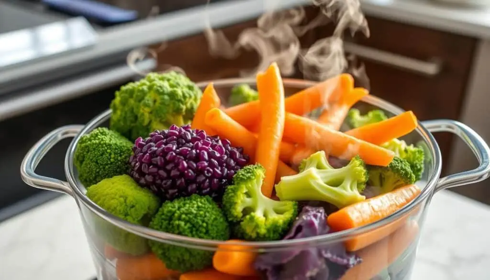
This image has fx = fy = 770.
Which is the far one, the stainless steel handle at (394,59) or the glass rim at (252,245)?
The stainless steel handle
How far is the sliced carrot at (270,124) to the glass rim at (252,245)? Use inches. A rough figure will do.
6 in
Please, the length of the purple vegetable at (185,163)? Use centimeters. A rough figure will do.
7 cm
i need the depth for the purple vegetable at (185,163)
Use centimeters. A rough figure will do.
49 cm
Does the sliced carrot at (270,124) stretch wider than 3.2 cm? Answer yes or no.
No
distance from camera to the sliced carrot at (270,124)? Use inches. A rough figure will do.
21 in
